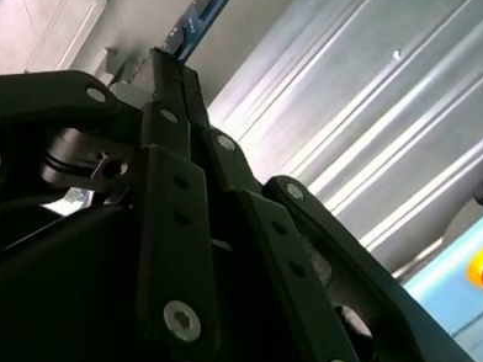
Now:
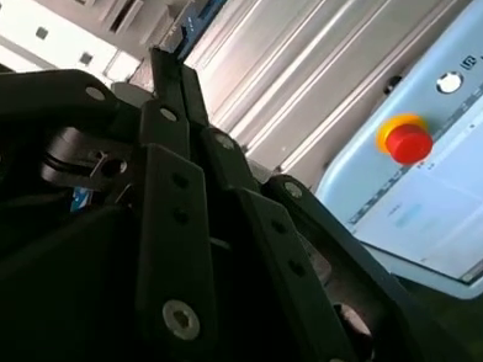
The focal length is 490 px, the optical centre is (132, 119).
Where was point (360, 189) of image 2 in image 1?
hidden
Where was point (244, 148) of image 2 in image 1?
hidden
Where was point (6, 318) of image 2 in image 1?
on the gripper
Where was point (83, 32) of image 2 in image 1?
hidden
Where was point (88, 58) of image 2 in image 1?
hidden
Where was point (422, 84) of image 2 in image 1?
out of view
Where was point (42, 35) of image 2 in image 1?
out of view
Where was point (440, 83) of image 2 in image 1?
out of view
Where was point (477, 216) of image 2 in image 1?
out of view
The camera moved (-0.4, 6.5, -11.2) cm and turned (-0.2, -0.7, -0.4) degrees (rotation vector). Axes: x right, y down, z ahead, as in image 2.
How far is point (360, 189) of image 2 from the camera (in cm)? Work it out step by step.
Same point in image 1: hidden, so can't triangulate
Depth by eye: about 39.2 cm
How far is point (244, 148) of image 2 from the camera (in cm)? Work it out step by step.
Same point in image 1: hidden, so can't triangulate
Depth by eye: about 42.7 cm
